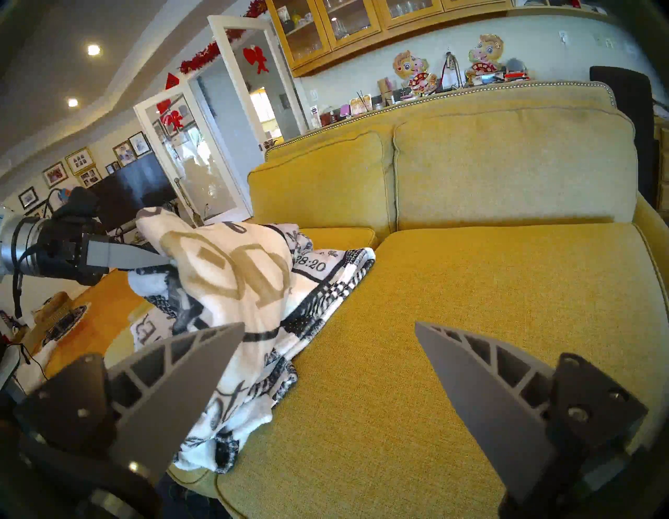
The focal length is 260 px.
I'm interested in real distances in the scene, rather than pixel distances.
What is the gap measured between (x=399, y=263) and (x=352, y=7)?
2080mm

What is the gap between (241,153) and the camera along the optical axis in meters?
3.34

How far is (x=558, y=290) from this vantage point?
0.31 meters

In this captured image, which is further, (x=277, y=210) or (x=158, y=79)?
(x=158, y=79)

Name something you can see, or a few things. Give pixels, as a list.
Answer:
- blanket [231,276]

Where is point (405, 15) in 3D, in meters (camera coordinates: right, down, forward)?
(0.508, -1.609, 1.412)

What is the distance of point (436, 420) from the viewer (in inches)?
9.55

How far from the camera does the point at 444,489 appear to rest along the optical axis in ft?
0.61

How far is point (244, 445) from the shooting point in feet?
0.93

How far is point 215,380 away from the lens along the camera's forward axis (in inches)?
3.54

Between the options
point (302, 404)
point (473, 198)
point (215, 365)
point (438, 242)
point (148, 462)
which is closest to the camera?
point (148, 462)

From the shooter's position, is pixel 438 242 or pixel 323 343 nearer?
pixel 323 343

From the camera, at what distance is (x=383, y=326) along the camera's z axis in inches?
14.77

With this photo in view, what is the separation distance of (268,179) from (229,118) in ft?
9.14

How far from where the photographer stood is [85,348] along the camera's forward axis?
2.16 m

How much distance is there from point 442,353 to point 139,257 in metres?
0.29

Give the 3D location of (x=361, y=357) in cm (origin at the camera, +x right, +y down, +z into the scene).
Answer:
(4.3, 13.8, 34.2)

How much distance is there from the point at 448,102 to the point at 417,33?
1.42 m
